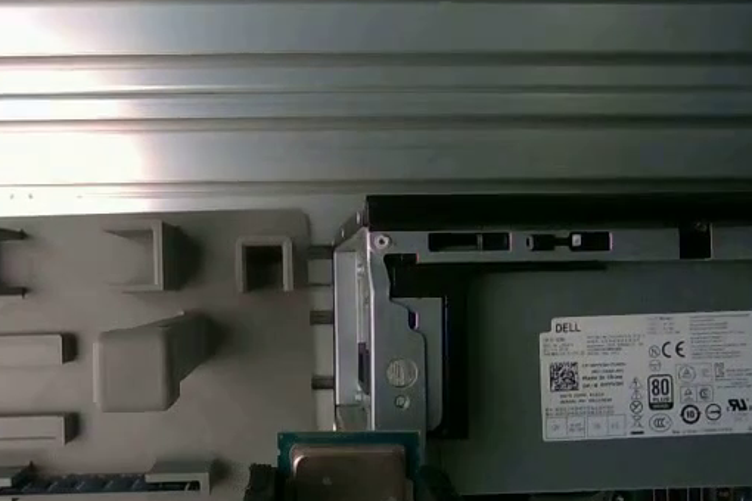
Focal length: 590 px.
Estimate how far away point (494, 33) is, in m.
0.36
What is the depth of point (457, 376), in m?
0.19
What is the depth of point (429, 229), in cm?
19.0
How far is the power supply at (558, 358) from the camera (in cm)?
20.3
